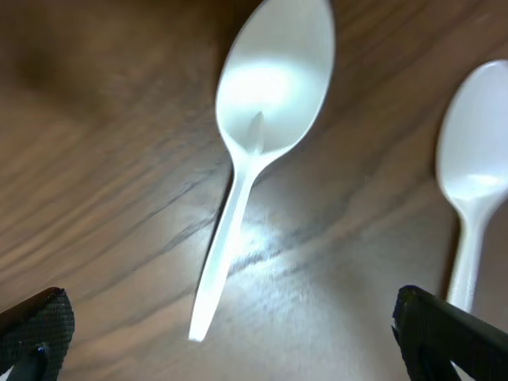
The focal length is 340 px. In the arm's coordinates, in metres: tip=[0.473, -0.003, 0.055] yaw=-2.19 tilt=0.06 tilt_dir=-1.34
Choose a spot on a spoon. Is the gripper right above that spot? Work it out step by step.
Spoon: pixel (487, 139)
Going straight down, the gripper lands at: (222, 217)
Error right in the image ≈ 0.108 m
Error up in the image ≈ 0.035 m
Image right, in the arm's axes = (cos(yaw), sin(yaw)) = (cos(-2.19), sin(-2.19)) = (-0.580, -0.814)
Image up, in the arm's axes = (-sin(yaw), cos(yaw)) = (0.814, -0.580)
Move = error right × image right + error up × image up = 0.108 × (-0.580, -0.814) + 0.035 × (0.814, -0.580) = (-0.034, -0.108) m
Target = tip + move = (0.473, -0.003) + (-0.034, -0.108) = (0.439, -0.111) m
Distance to move = √((-0.034)² + (-0.108)²) = 0.113 m
Lined up (within 0.02 m)? 0.113 ≥ 0.02, so no
